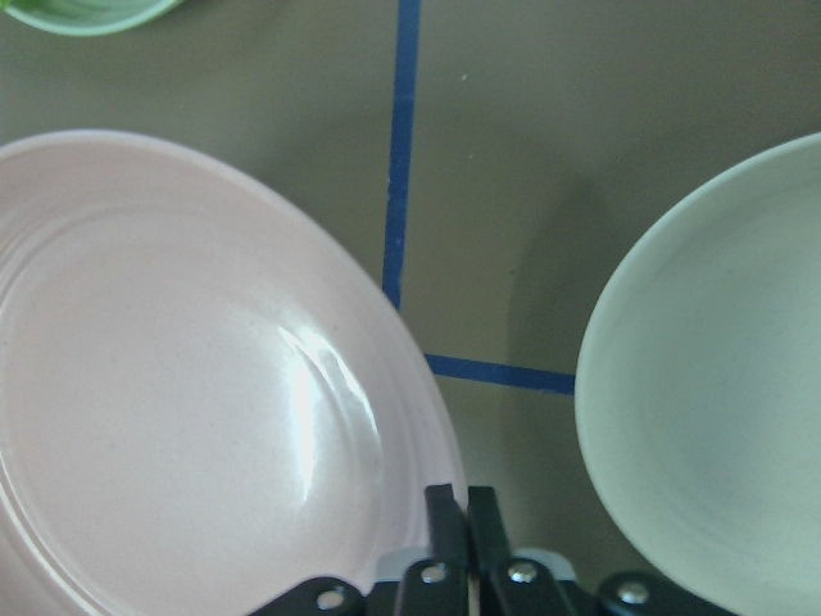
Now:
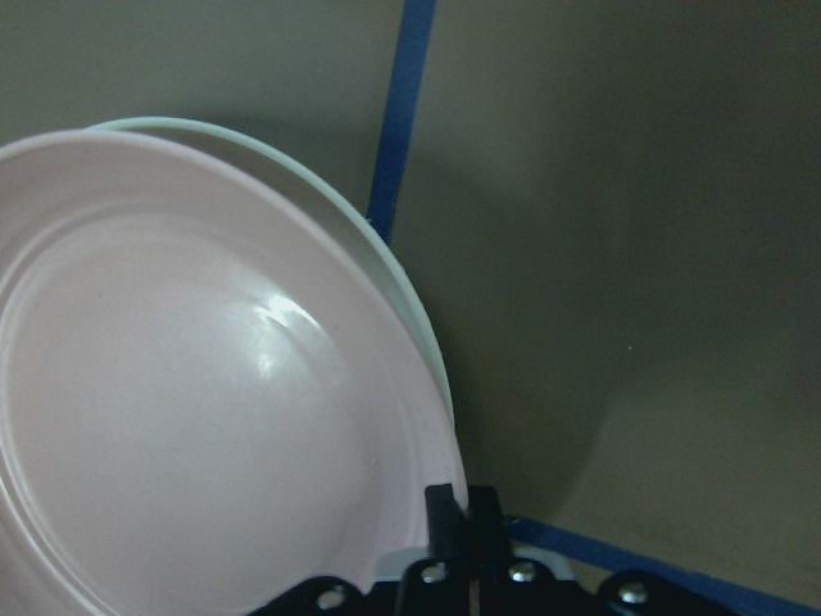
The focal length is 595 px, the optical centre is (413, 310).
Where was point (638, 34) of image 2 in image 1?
out of view
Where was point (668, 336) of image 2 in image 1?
out of view
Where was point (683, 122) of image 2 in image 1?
out of view
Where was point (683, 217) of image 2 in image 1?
out of view
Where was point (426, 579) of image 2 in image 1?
on the gripper
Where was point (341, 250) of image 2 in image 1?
moved
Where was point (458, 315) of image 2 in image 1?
out of view
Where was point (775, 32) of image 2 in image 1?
out of view
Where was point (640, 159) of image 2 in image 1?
out of view
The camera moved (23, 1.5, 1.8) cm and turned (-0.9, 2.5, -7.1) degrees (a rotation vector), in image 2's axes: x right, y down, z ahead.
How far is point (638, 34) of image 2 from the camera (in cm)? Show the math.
Match in image 1: out of view, so can't triangulate
Estimated depth ≈ 17.1 cm
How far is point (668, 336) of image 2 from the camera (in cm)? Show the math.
Match in image 1: out of view, so can't triangulate
Estimated depth ≈ 18.6 cm
